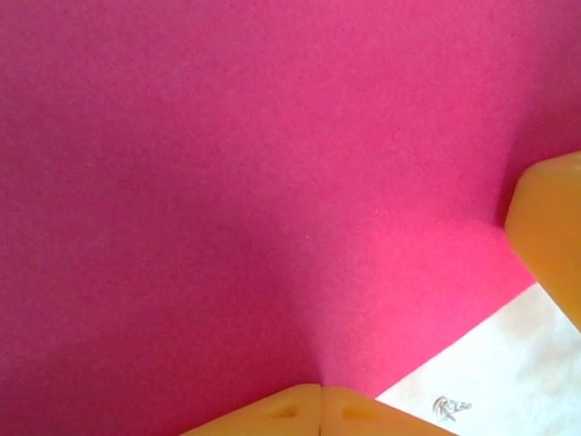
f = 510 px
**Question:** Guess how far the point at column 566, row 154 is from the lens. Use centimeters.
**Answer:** I'd say 9.9 centimeters.

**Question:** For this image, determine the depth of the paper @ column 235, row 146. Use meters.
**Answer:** It's roughly 0.071 meters from the lens.

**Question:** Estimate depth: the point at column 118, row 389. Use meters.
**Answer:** 0.074 meters.

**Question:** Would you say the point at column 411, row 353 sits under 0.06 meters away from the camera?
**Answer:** Nope

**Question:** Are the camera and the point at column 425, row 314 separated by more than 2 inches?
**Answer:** Yep

